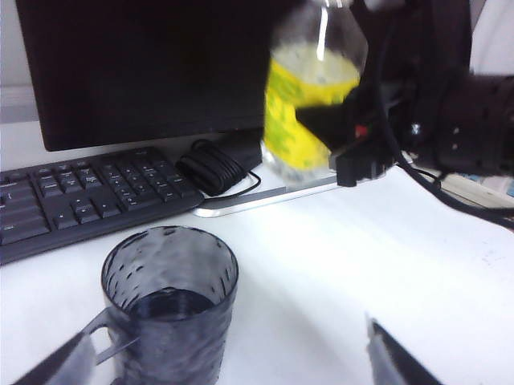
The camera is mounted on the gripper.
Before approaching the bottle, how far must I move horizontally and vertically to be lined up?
1.8 in to the right, 1.9 in up
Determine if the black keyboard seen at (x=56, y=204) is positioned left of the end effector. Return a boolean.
True
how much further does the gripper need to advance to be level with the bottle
8.1 in
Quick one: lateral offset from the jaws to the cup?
2.3 in to the left
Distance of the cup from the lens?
10.1 in
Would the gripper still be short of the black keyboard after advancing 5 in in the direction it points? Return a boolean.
True
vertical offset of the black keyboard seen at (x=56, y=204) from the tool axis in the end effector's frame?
3.9 in down
